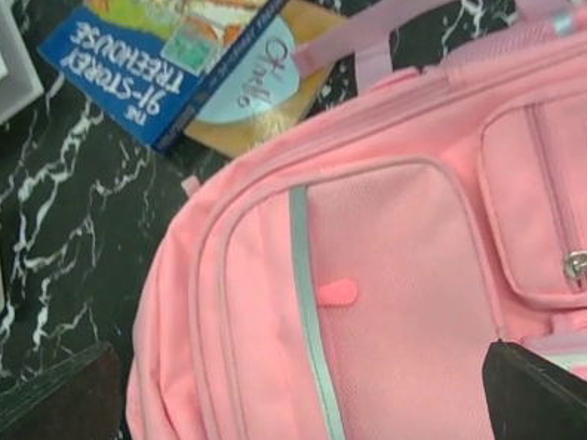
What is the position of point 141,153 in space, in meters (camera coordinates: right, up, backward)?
(-0.120, 0.052, -0.520)

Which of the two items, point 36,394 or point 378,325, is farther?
point 378,325

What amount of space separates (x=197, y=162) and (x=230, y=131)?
1.43 inches

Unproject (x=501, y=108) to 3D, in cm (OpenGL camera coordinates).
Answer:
(11.1, 5.9, -34.4)

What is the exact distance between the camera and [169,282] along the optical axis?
1.293 feet

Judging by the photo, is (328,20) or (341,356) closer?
(341,356)

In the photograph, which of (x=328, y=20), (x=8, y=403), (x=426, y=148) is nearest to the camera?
(x=8, y=403)

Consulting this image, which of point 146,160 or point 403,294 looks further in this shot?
point 146,160

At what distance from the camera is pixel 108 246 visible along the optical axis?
0.51 m

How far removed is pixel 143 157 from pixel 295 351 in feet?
0.82

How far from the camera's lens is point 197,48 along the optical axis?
1.593ft

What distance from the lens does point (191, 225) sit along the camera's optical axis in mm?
403

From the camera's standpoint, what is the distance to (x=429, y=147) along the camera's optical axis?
0.36 meters

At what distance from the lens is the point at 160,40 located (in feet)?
1.63

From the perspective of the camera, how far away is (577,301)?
0.32 m

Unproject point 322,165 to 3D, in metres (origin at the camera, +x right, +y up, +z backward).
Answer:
(0.017, 0.031, -0.375)

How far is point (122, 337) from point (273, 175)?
196 mm

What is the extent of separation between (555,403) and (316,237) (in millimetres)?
253

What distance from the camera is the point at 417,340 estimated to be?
0.34 m

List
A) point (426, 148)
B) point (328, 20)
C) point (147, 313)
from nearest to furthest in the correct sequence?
point (426, 148)
point (147, 313)
point (328, 20)

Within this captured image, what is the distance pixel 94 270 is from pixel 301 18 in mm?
252

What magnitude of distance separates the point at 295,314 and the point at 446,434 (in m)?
0.10

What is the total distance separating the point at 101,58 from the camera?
1.669 ft
